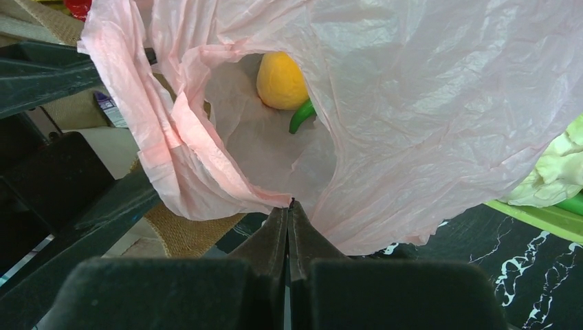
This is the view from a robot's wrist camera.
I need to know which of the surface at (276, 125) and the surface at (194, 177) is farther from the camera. the surface at (276, 125)
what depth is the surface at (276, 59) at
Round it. approx. 29 cm
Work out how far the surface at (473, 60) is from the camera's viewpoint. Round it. approx. 18 cm
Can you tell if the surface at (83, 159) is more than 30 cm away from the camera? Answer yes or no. no
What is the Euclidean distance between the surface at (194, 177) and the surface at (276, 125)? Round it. approx. 19 cm
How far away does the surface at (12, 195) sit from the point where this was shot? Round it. approx. 14 cm
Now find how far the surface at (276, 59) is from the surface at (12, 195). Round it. approx. 22 cm
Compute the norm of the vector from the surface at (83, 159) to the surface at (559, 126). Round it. approx. 28 cm
